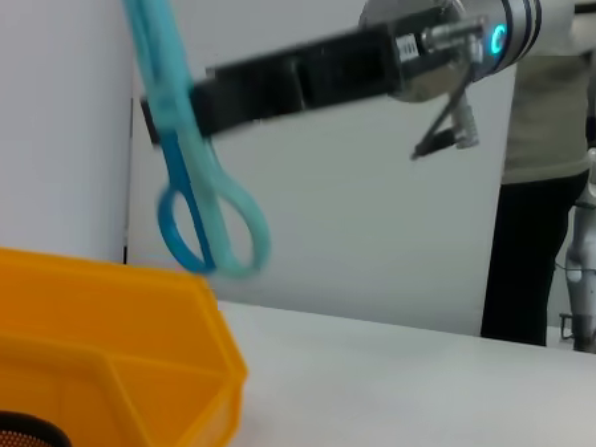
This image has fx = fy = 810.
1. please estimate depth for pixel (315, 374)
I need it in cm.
69
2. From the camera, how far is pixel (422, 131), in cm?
82
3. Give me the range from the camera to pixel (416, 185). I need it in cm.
83
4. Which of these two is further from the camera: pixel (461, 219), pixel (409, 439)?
pixel (461, 219)
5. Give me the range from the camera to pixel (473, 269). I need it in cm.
83
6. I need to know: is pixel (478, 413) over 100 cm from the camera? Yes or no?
No.
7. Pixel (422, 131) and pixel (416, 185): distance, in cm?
5
